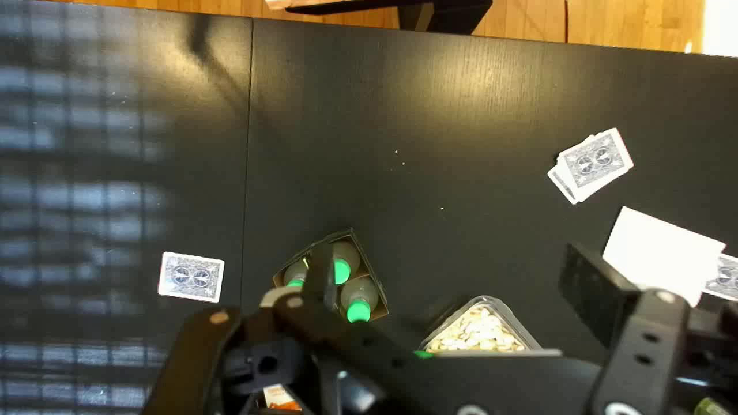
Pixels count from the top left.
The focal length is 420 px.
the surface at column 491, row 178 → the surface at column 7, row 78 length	28.4 inches
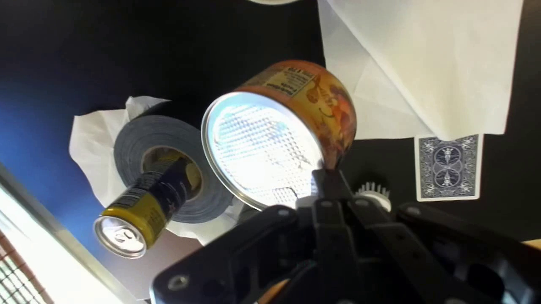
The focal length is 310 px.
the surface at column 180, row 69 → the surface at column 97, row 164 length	8.5 inches
